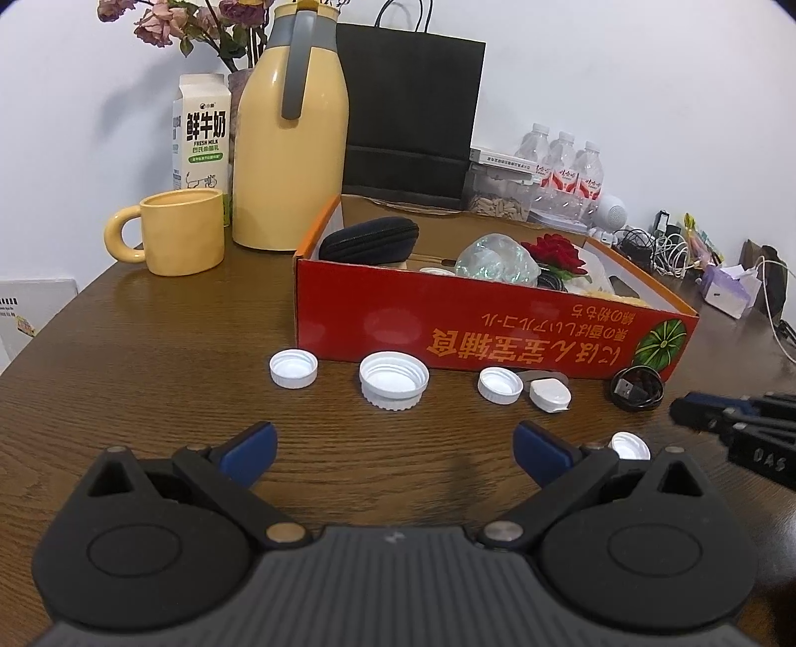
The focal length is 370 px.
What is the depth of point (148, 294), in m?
0.30
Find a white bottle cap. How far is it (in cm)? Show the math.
Location: (294, 369)
Edges: (269, 369), (317, 369)
Apparent size = 317 - 269 = 48 px
Real size ~ 2.9 cm
Depth = focal length * real size / apparent size = 370 * 2.9 / 48 = 22.4 cm
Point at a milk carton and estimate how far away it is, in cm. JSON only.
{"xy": [200, 115], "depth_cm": 38.5}
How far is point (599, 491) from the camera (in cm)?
7.6
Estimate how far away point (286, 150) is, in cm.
35.7
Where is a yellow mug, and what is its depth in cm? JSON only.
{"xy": [180, 223], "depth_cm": 30.9}
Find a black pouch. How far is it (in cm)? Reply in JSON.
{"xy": [379, 241], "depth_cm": 26.6}
